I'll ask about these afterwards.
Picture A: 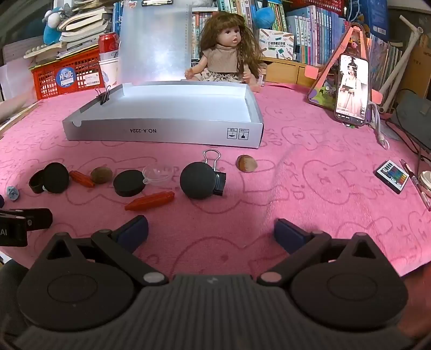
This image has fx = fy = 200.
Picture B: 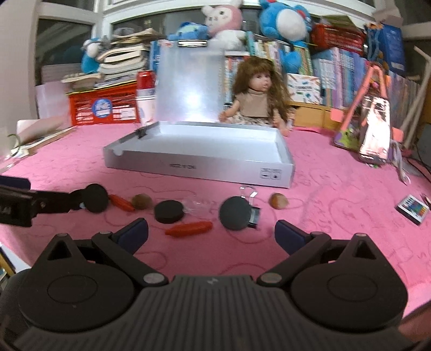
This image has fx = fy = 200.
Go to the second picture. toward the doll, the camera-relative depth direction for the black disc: farther
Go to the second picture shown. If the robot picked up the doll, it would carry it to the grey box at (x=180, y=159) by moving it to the left in the frame.
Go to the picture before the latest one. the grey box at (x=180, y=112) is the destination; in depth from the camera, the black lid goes farther
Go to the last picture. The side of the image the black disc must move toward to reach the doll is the right.
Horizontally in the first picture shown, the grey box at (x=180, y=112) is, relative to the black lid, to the right.
